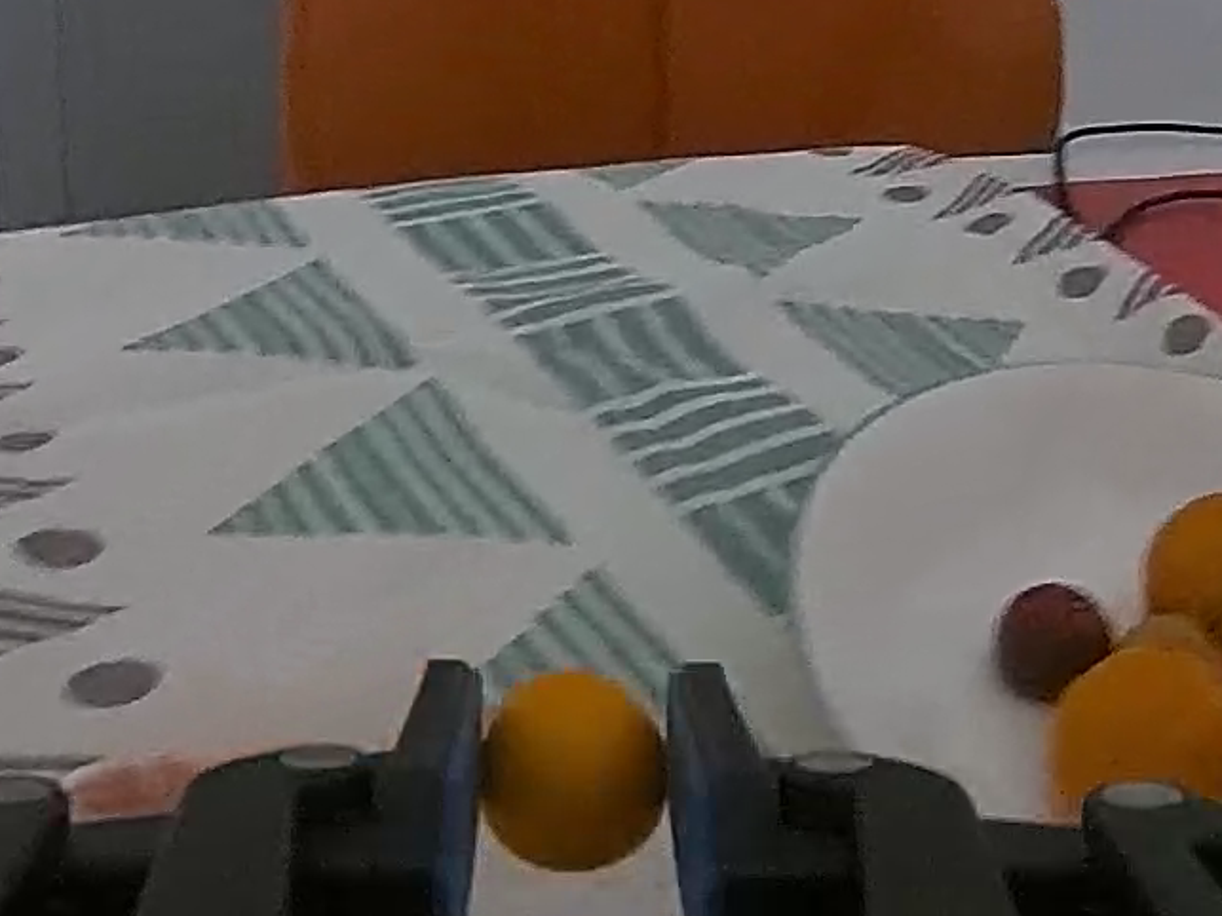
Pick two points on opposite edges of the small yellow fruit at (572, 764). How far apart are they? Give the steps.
Real size ≈ 2.0 cm
Edge pixels: (572, 669), (572, 871)
Size in the image = 871 - 669 = 202 px
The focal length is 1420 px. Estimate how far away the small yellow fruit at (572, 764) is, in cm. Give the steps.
Distance from the camera = focal length · real size / size in the image = 1420 · 2.0 / 202 = 14.1 cm
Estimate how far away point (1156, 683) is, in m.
0.238
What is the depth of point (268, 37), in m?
1.647
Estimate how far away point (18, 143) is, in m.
1.561
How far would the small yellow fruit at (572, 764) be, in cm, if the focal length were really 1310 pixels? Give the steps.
Distance from the camera = focal length · real size / size in the image = 1310 · 2.0 / 202 = 13.0 cm
